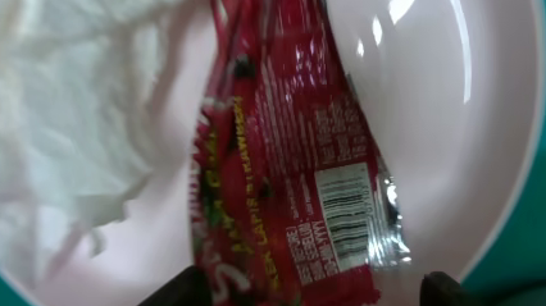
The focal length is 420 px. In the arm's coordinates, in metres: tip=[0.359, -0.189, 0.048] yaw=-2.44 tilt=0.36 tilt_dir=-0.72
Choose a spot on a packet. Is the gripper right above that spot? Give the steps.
Packet: pixel (295, 209)
Spot straight below the gripper: (322, 238)
Error right in the image ≈ -0.009 m
Error up in the image ≈ 0.009 m
Image right, in the arm's axes = (cos(yaw), sin(yaw)) = (cos(-2.44), sin(-2.44)) = (-0.764, -0.645)
Image up, in the arm's axes = (-sin(yaw), cos(yaw)) = (0.645, -0.764)
Move = error right * image right + error up * image up = -0.009 * (-0.764, -0.645) + 0.009 * (0.645, -0.764) = (0.013, -0.001) m
Goal = tip + move = (0.359, -0.189) + (0.013, -0.001) = (0.372, -0.190) m
Distance to move = sqrt(0.013^2 + (-0.001)^2) = 0.013 m
Lined up (within 0.02 m)? 0.013 < 0.02, so yes
